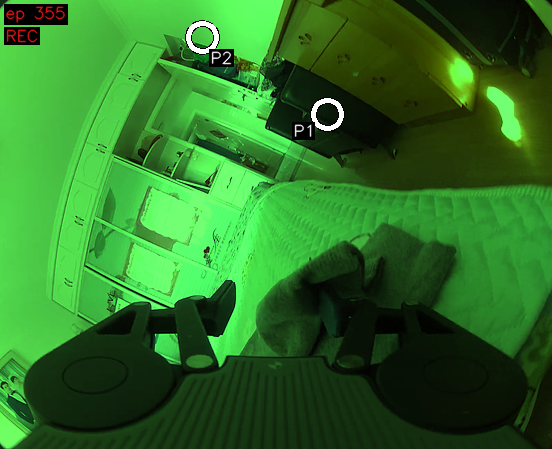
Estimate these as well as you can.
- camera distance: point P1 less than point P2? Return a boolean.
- True
